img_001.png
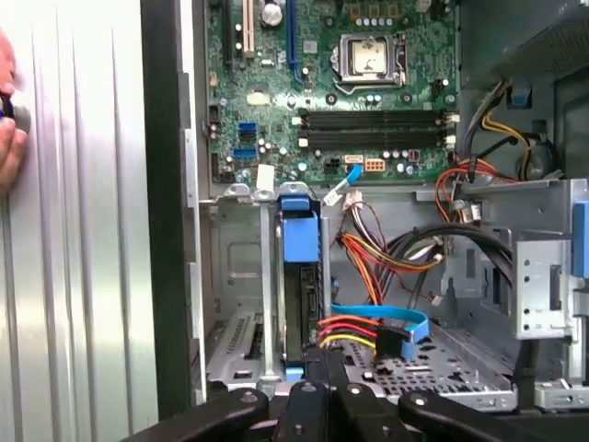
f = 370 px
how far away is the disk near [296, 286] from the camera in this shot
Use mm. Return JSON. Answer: {"value_mm": 230}
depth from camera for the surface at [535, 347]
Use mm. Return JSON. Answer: {"value_mm": 240}
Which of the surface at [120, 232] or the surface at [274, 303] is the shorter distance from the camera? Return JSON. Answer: {"value": "surface at [274, 303]"}
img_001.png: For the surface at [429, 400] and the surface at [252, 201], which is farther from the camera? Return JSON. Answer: {"value": "surface at [252, 201]"}
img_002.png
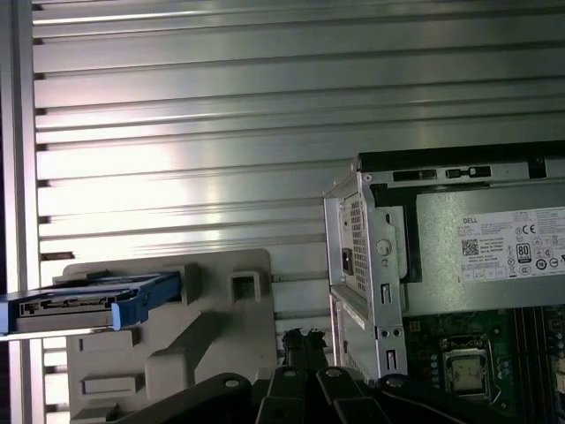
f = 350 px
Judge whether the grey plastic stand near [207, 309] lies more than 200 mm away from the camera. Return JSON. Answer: {"value": true}
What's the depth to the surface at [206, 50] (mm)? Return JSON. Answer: {"value_mm": 385}
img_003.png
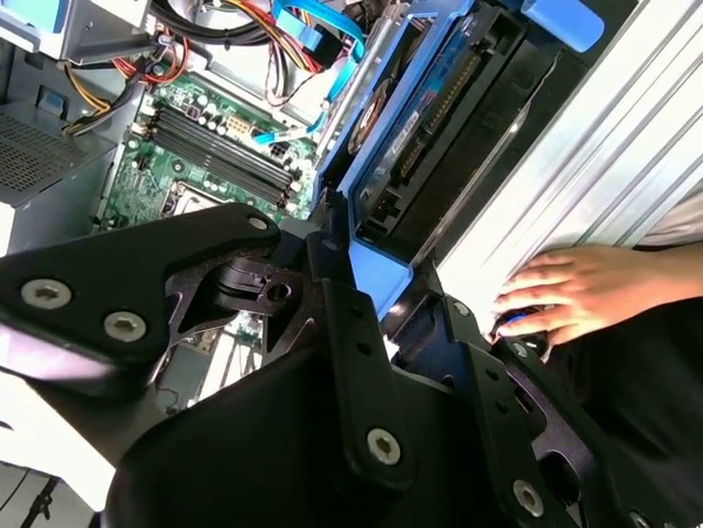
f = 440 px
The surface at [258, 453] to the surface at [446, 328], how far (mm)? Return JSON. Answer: {"value_mm": 66}
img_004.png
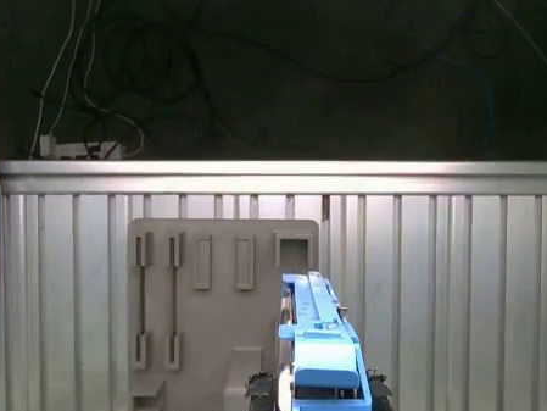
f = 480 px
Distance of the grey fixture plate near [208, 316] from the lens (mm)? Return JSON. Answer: {"value_mm": 531}
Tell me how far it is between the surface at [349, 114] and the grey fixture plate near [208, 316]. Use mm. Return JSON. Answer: {"value_mm": 958}
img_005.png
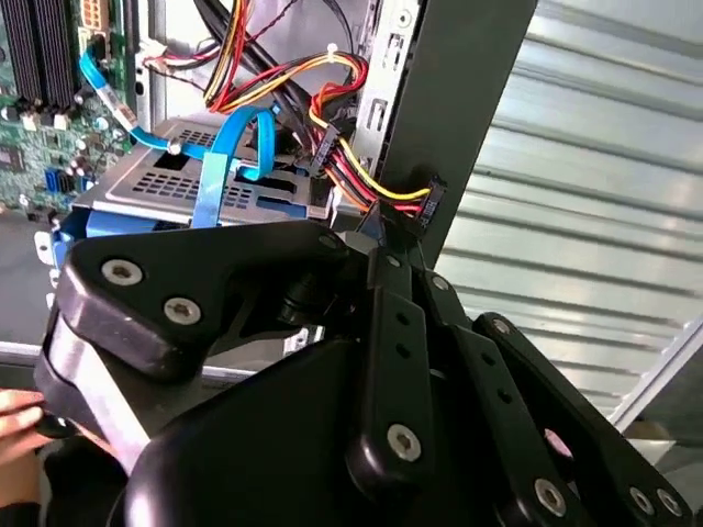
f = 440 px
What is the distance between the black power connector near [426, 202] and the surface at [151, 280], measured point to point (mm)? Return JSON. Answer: {"value_mm": 111}
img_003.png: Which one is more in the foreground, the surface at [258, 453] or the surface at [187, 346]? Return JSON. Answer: {"value": "surface at [258, 453]"}
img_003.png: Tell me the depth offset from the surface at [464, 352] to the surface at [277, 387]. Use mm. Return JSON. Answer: {"value_mm": -26}
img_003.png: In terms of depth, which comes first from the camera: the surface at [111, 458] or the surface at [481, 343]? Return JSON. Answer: {"value": "surface at [111, 458]"}
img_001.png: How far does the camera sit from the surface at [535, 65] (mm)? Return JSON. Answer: {"value_mm": 315}
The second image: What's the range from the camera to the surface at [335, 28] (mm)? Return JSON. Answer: {"value_mm": 387}
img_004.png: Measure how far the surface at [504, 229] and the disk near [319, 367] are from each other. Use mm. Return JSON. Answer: {"value_mm": 478}
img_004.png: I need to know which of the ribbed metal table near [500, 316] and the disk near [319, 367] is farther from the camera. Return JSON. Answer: {"value": "ribbed metal table"}
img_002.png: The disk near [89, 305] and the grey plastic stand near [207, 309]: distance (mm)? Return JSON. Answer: {"value_mm": 158}
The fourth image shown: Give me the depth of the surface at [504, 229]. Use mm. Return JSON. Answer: {"value_mm": 534}
